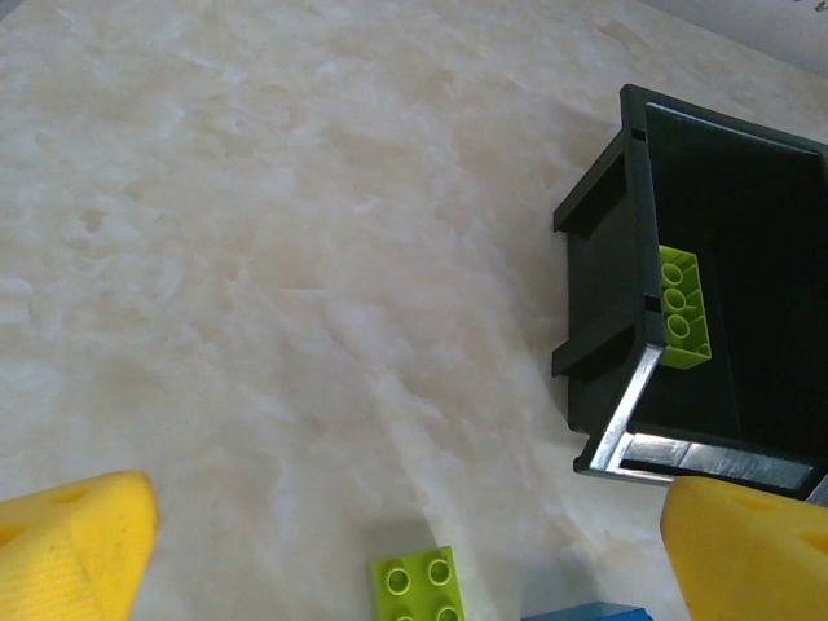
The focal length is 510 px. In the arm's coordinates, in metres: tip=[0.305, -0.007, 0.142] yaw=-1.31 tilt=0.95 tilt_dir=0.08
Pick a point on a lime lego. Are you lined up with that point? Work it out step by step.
Lime lego: at (421, 589)
Spot straight below the gripper: (327, 541)
Offset right in the image ~ 0.034 m
Offset up in the image ~ -0.016 m
Image right, in the arm's axes = (cos(yaw), sin(yaw)) = (cos(-1.31), sin(-1.31)) = (0.258, -0.966)
Image up, in the arm's axes = (-sin(yaw), cos(yaw)) = (0.966, 0.258)
Move = offset right * image right + offset up * image up = 0.034 * (0.258, -0.966) + (-0.016) * (0.966, 0.258) = (-0.007, -0.037) m
New position = tip + move = (0.305, -0.007) + (-0.007, -0.037) = (0.298, -0.044) m
Distance to move = sqrt((-0.007)**2 + (-0.037)**2) = 0.038 m
Lined up (within 0.02 m)? 0.038 >= 0.02, so no
